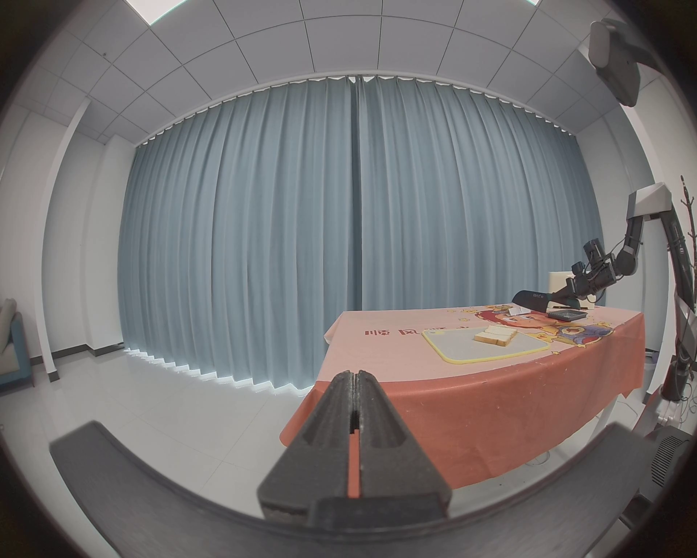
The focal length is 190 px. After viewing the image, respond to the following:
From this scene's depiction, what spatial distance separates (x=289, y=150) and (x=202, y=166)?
90.2 centimetres

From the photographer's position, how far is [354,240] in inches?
51.07

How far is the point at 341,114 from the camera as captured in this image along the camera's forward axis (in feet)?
4.226

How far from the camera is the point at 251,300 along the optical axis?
134.9 cm

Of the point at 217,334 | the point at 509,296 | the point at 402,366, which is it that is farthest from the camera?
the point at 217,334

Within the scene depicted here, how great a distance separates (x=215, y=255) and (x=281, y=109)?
1430 millimetres

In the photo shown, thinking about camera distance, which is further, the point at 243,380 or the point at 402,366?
the point at 243,380

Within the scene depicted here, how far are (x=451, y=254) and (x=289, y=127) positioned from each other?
167.3 centimetres

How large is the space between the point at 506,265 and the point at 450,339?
4.457 ft

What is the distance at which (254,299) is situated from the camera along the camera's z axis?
1352 mm

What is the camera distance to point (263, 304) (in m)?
1.352

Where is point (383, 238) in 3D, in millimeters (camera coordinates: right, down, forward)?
(252, -276, 1301)

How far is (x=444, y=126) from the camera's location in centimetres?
125.7

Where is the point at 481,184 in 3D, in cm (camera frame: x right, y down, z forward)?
(109.2, -76.4, 123.9)

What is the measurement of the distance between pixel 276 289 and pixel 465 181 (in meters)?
1.693

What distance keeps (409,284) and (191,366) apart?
2.097 metres

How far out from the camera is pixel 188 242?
4.422 ft

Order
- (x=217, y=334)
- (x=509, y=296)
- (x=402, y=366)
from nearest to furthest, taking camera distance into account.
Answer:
(x=402, y=366) → (x=509, y=296) → (x=217, y=334)

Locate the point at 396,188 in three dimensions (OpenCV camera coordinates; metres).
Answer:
(0.360, -0.651, 1.280)

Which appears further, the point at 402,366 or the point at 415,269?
the point at 415,269

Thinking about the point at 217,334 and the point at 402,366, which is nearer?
the point at 402,366

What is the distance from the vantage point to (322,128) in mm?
1282

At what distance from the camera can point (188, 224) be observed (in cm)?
134.7
